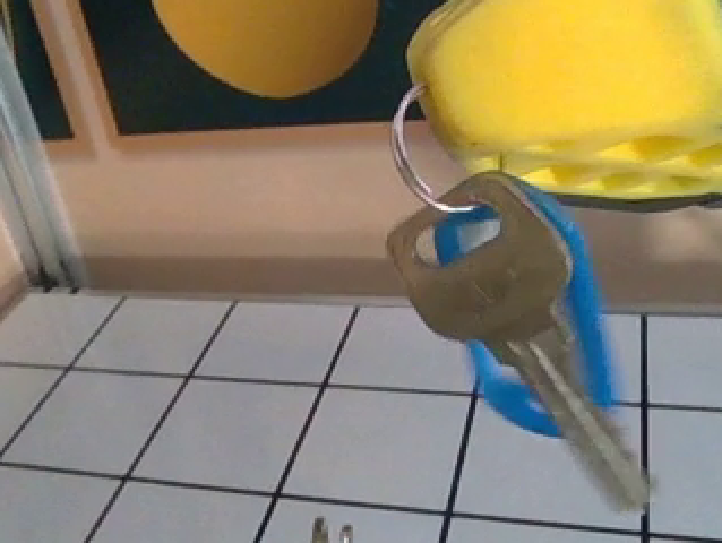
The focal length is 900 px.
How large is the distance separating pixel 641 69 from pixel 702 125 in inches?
0.43

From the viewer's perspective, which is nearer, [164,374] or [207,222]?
[164,374]

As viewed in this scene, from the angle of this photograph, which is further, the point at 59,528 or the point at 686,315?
the point at 686,315

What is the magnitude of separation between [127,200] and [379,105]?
249 mm

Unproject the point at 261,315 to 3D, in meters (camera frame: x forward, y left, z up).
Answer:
(0.679, 0.076, -0.034)

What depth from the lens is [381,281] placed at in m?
0.762

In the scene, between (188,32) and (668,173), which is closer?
(668,173)

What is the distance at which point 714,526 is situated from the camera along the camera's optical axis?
1.515 feet

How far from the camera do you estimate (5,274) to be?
78.6cm

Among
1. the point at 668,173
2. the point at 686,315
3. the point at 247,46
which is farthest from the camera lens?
the point at 247,46

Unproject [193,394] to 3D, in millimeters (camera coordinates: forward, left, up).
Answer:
(607, 115, -85)

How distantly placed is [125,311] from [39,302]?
0.294 ft

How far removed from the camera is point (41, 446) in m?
0.580

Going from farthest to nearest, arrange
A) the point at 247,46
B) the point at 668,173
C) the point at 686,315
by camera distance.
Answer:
1. the point at 247,46
2. the point at 686,315
3. the point at 668,173

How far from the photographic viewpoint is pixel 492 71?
0.393 feet

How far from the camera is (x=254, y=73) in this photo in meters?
0.687

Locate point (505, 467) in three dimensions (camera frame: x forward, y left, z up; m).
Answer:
(0.515, -0.082, -0.112)

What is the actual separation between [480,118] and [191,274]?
2.321ft

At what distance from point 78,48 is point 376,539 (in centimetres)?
46.3

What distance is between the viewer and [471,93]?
121 millimetres

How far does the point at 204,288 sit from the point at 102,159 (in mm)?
146

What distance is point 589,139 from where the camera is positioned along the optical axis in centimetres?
12.0

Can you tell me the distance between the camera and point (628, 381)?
22.18 inches
